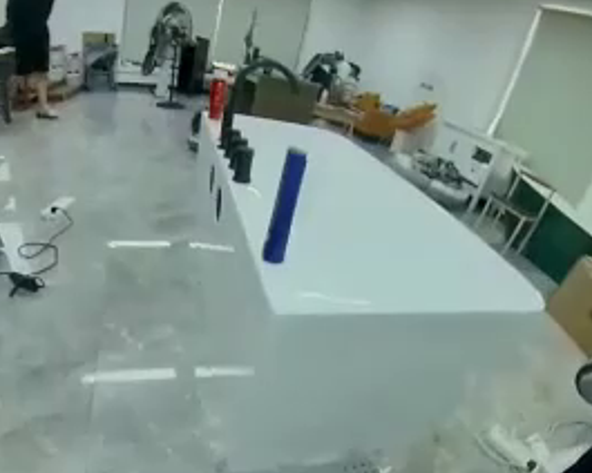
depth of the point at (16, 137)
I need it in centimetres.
253.0 centimetres
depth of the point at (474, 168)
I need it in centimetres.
350.6 centimetres
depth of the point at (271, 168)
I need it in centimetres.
97.9 centimetres
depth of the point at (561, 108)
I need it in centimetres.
303.3 centimetres
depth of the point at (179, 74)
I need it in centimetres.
520.5 centimetres
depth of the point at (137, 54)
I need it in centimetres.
530.5 centimetres
